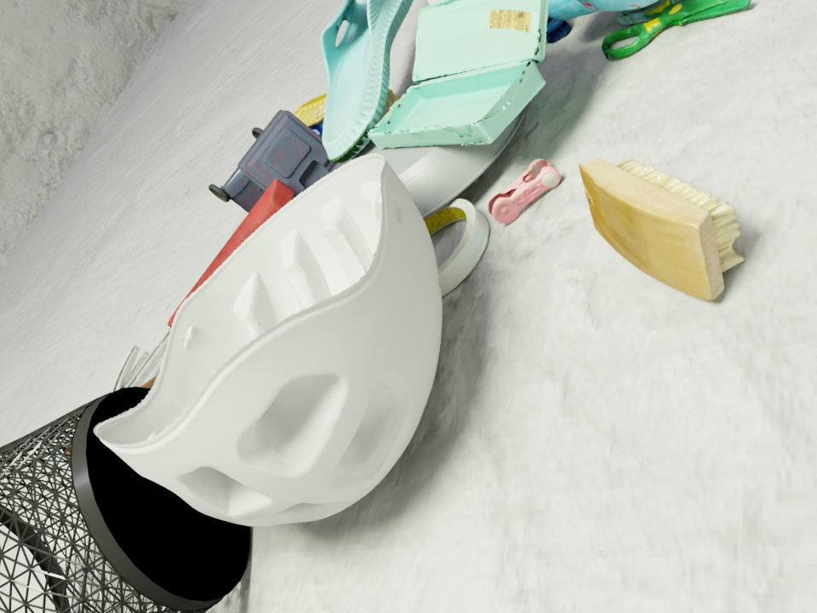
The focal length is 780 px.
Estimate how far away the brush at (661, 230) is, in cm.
44.2
